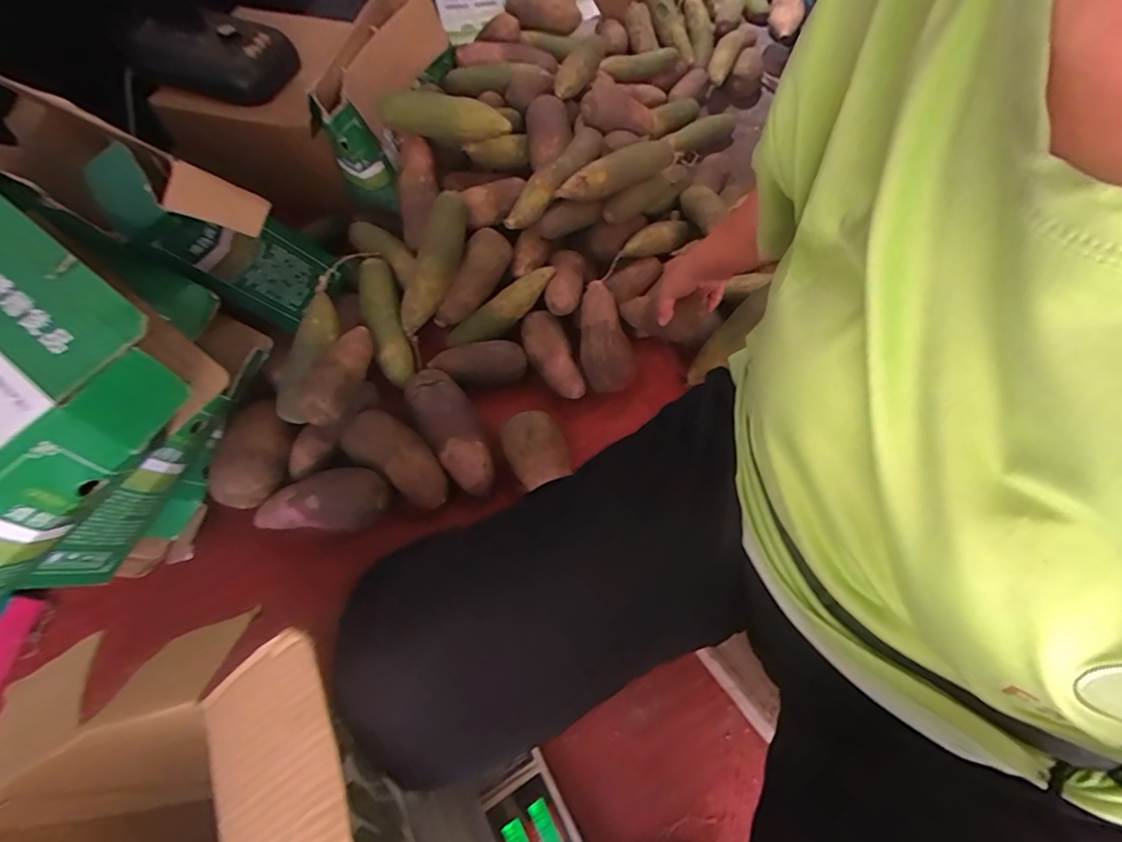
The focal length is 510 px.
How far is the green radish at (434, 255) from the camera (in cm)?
75.9
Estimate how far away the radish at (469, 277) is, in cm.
79.5
